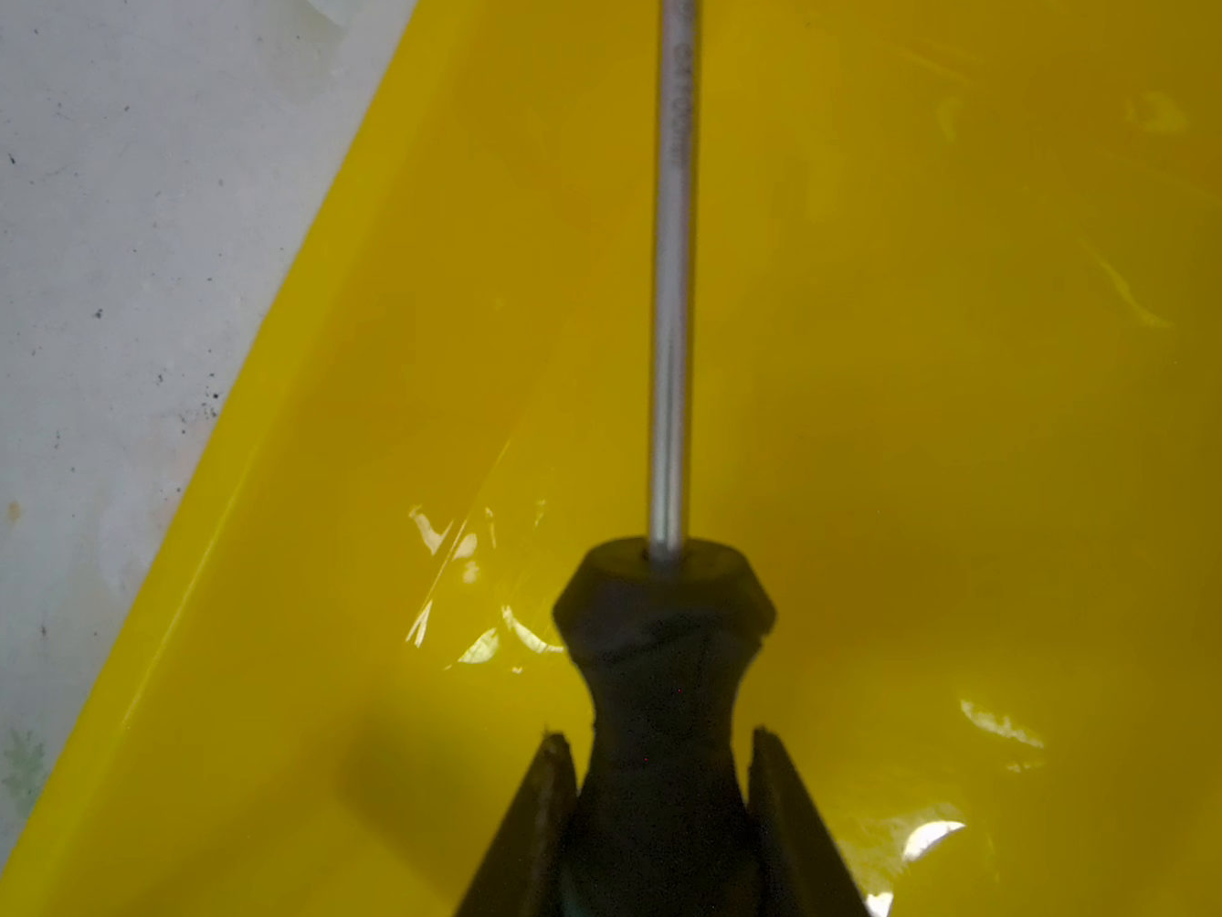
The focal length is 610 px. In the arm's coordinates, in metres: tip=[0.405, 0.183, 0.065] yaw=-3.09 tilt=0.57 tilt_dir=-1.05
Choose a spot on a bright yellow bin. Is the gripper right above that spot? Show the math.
Bright yellow bin: pixel (1083, 314)
Where the gripper would land: (657, 760)
Offset right in the image ≈ 0.075 m
Offset up in the image ≈ 0.068 m
Image right, in the arm's axes = (cos(yaw), sin(yaw)) = (cos(-3.09), sin(-3.09)) = (-0.999, -0.052)
Image up, in the arm's axes = (-sin(yaw), cos(yaw)) = (0.052, -0.999)
Move = offset right × image right + offset up × image up = 0.075 × (-0.999, -0.052) + 0.068 × (0.052, -0.999) = (-0.071, -0.072) m
Goal = tip + move = (0.405, 0.183) + (-0.071, -0.072) = (0.334, 0.111) m
Length of the move = √((-0.071)² + (-0.072)²) = 0.101 m
Lined up (within 0.02 m)? 0.101 ≥ 0.02, so no
